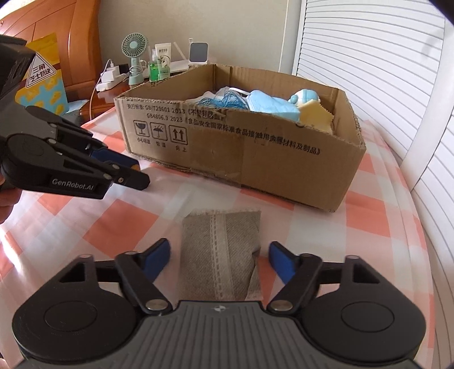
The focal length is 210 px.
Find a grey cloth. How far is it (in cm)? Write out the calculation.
Location: (220, 243)
Endpoints: (180, 256), (258, 255)
Span in the image = √((258 − 180)² + (256 − 255)²) = 78 px
Actual span ≈ 5.3 cm
Distance from the camera = focal length × actual span ÷ span in the image = 210 × 5.3 ÷ 78 = 14.3 cm
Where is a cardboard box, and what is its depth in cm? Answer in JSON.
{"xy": [260, 151], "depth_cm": 17.2}
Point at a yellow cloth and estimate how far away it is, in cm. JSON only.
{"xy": [312, 114], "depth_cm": 25.0}
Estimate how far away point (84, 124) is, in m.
0.32
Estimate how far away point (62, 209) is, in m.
0.18
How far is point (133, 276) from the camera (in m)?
0.07
